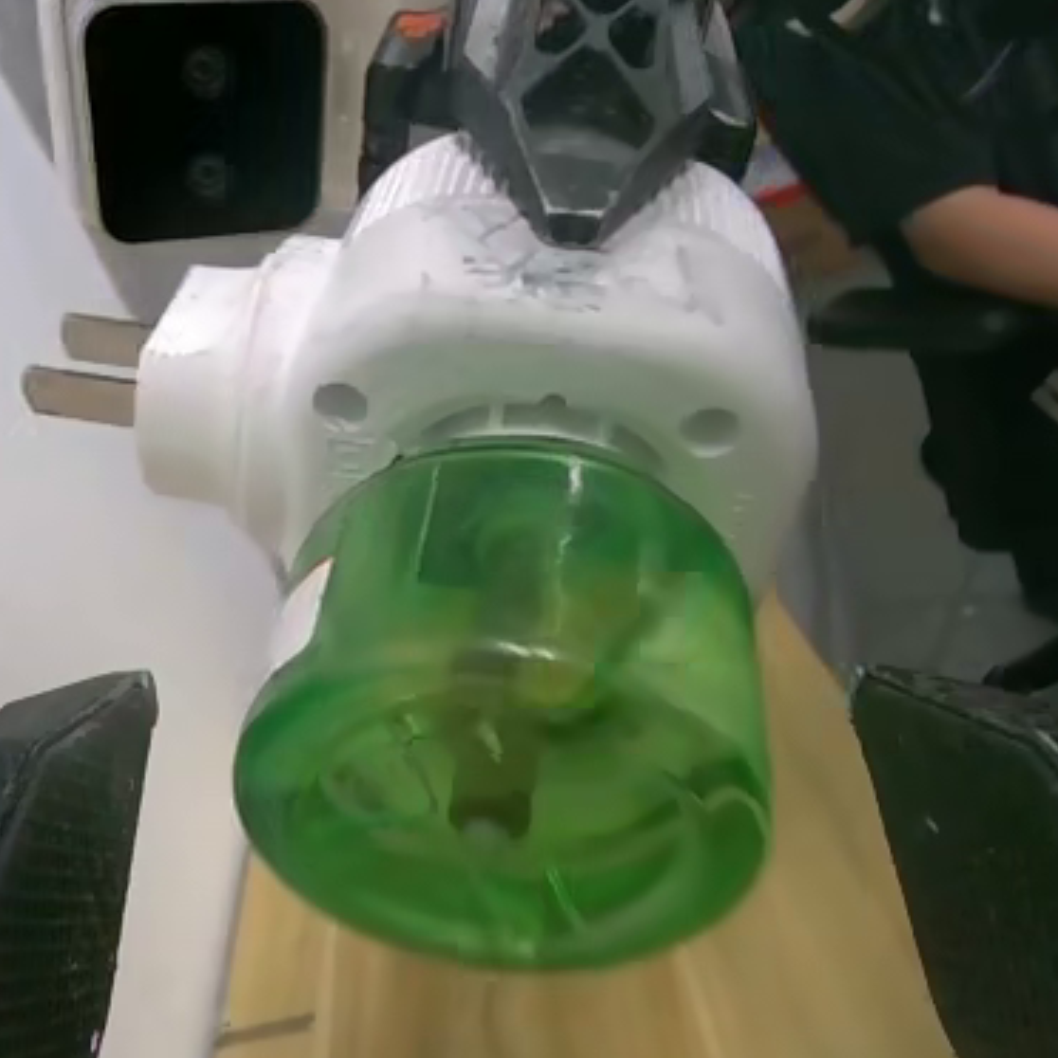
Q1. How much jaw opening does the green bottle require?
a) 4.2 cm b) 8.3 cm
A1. a

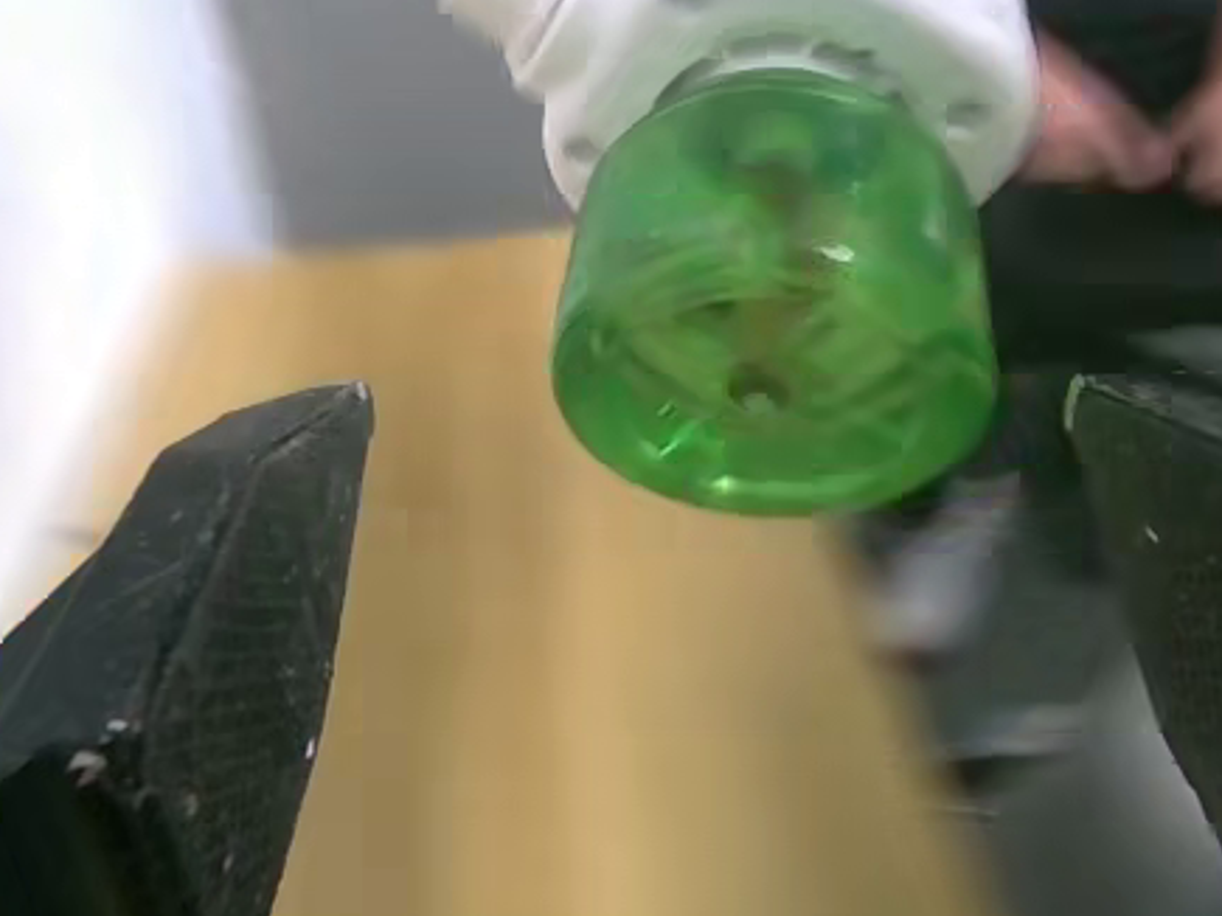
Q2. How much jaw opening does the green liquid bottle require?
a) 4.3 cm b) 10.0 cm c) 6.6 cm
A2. a

